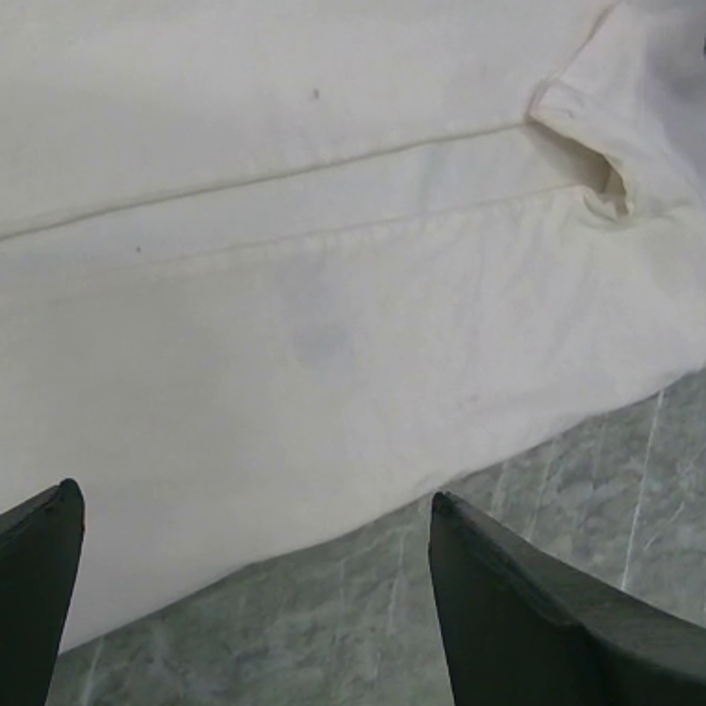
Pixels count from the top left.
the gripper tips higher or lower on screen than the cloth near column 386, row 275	lower
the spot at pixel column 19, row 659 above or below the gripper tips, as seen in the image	below
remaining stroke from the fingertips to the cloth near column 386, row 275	193 mm
